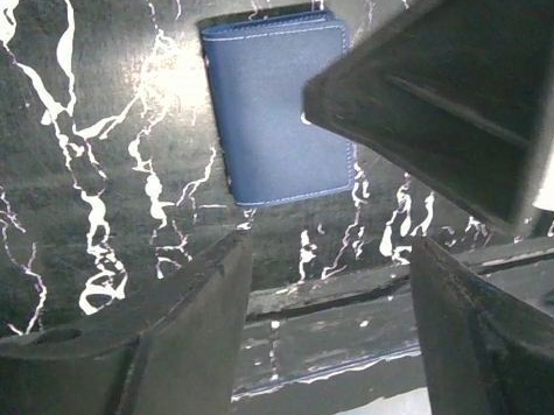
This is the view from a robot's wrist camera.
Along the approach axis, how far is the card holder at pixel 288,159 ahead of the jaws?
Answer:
12.4cm
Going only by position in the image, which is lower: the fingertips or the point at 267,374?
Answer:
the point at 267,374
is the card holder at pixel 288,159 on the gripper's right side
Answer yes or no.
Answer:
no
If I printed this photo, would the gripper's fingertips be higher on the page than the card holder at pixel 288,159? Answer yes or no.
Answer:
no
